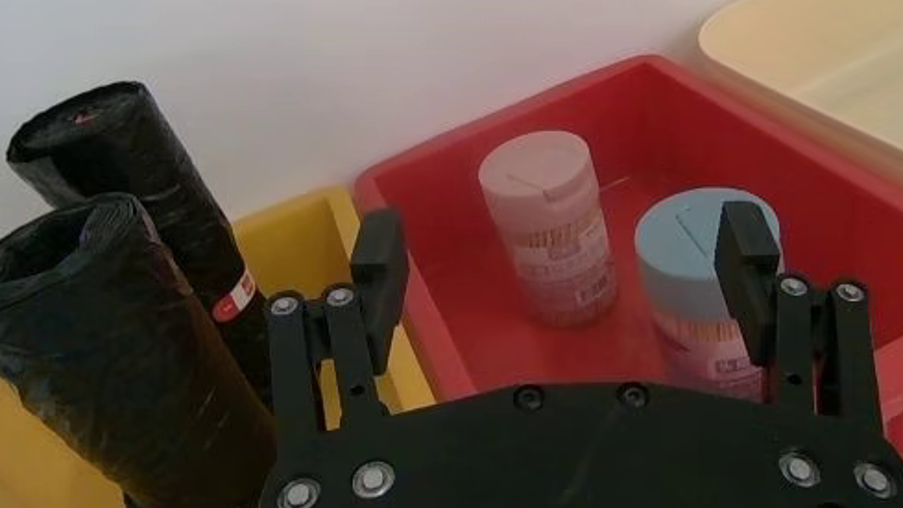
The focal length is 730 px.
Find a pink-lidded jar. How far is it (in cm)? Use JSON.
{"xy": [543, 220], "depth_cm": 31.0}
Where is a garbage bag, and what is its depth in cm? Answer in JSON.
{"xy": [109, 368], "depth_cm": 18.6}
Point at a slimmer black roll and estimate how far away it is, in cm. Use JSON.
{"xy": [139, 165], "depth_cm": 25.8}
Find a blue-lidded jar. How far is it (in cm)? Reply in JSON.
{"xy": [691, 276], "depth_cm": 23.9}
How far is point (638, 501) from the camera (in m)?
0.100
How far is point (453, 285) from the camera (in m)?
0.383
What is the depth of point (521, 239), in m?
0.320
